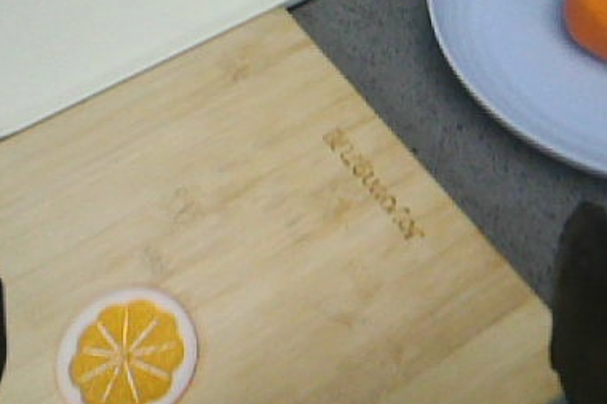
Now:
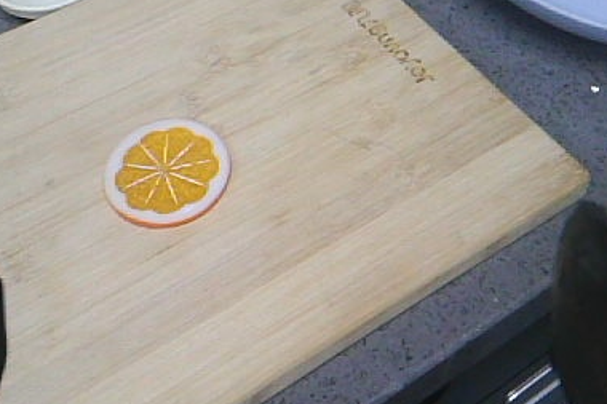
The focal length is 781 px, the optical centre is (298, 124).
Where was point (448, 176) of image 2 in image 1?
[438, 363]
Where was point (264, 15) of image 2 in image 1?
[236, 145]
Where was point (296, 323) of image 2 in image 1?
out of view
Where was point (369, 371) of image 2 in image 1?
out of view
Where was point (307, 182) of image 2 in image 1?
[283, 371]
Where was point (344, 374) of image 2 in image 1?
out of view
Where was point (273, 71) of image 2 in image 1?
[247, 220]
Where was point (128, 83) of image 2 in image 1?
[85, 236]
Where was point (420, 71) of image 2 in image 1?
[409, 224]
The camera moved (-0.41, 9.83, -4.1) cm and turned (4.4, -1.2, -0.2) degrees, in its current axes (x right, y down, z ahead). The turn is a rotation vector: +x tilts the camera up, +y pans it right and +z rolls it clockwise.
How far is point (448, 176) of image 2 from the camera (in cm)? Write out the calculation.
Same point in image 1: (438, 363)
Lens distortion: small
With the camera's turn undone = (438, 363) rotated by (-4.4, 1.2, 0.2) degrees = (458, 432)
Parallax in y = 432 - 176 = 256 px
Pixels from centre = 432 - 124 = 308 px
Depth = (focal length * move down - pixels from centre * move ahead) / parallax = (781 * 9.83 - 308 * (-4.1)) / 256 = (7677.23 - (-1262.8)) / 256 = 8940.03 / 256 = 34.9 cm
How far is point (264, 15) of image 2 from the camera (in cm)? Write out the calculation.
Same point in image 1: (236, 145)
Lens distortion: small
With the camera's turn undone = (236, 145) rotated by (-4.4, 1.2, 0.2) degrees = (252, 205)
Parallax in y = 205 - 15 = 190 px
Pixels from centre = 205 - 124 = 81 px
Depth = (focal length * move down - pixels from centre * move ahead) / parallax = (781 * 9.83 - 81 * (-4.1)) / 190 = (7677.23 - (-332.1)) / 190 = 8009.33 / 190 = 42.2 cm
